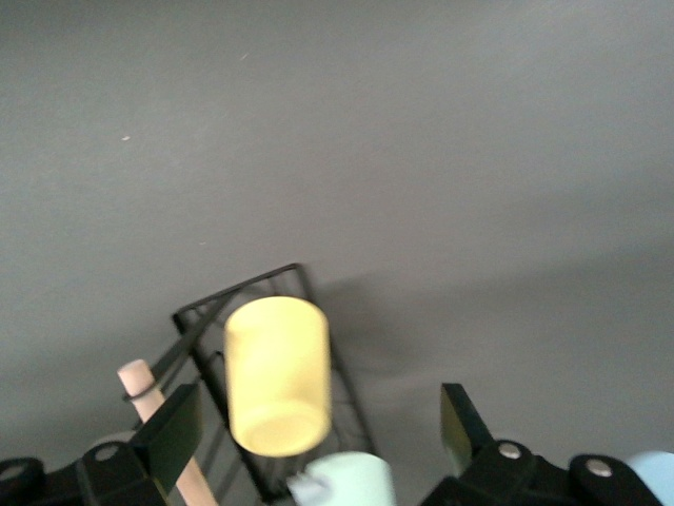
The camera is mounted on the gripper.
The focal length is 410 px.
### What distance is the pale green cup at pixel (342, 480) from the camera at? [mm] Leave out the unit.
298

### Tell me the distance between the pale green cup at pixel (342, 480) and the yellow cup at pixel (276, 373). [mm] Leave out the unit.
110

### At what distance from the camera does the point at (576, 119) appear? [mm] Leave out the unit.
343

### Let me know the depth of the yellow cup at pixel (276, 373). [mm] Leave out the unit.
255

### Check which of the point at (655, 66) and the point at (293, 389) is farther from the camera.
point at (655, 66)

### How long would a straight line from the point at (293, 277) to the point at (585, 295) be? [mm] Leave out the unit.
272

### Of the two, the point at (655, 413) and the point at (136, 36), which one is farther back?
point at (655, 413)

